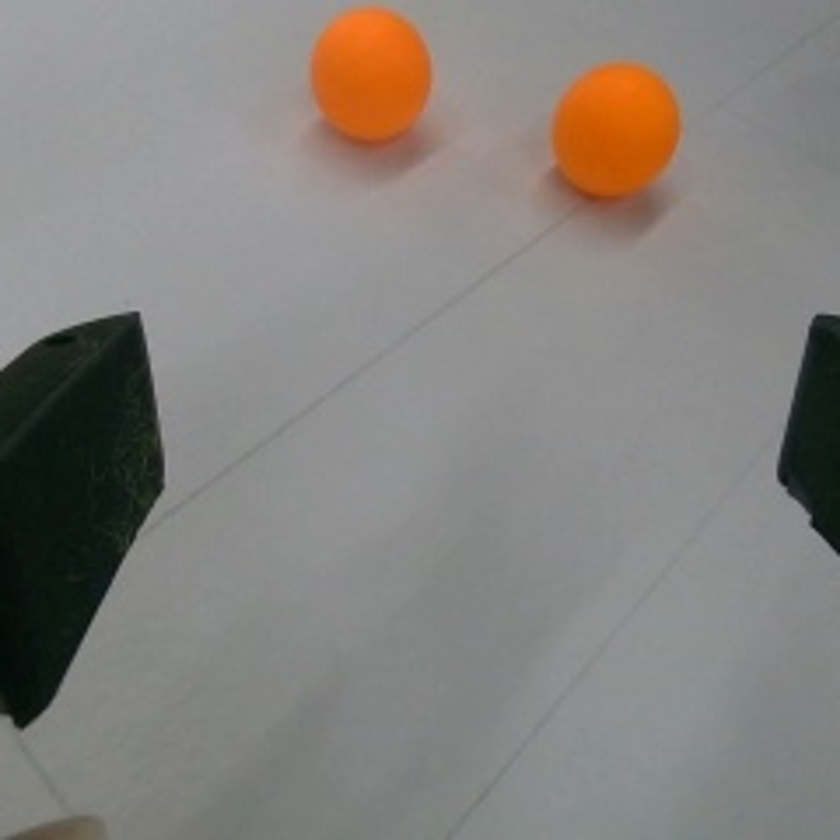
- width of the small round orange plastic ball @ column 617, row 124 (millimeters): 37
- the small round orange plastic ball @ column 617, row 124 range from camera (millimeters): 227
